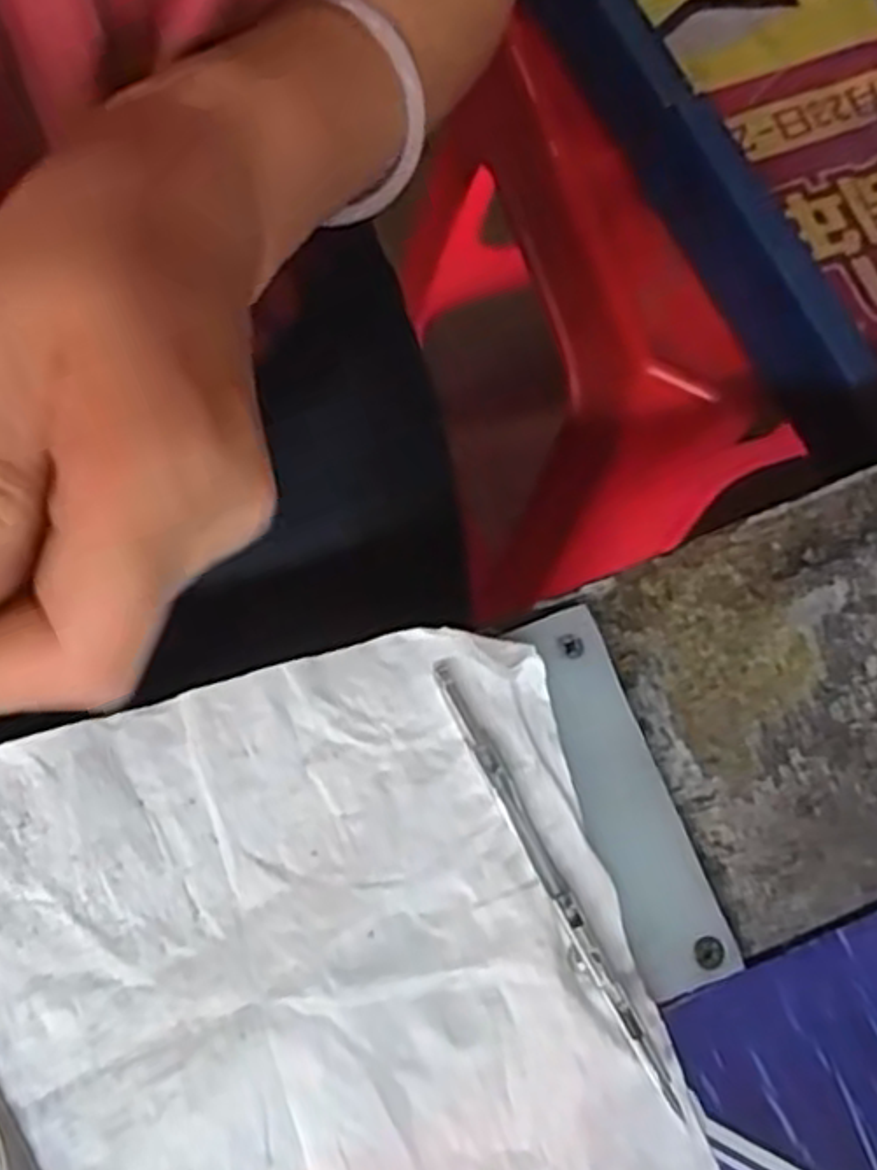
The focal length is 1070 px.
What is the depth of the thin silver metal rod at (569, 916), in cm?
24.6
